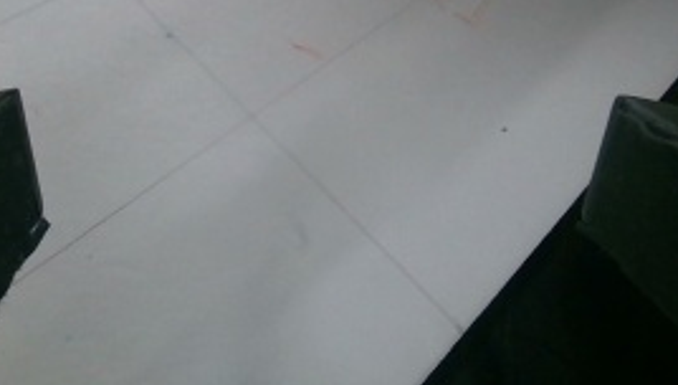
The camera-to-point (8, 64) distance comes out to 19 cm.
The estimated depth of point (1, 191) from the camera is 7 cm.
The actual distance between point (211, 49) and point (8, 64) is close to 8 cm.
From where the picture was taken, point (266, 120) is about 21 cm away.
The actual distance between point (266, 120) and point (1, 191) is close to 14 cm.
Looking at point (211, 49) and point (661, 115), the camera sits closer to point (661, 115).
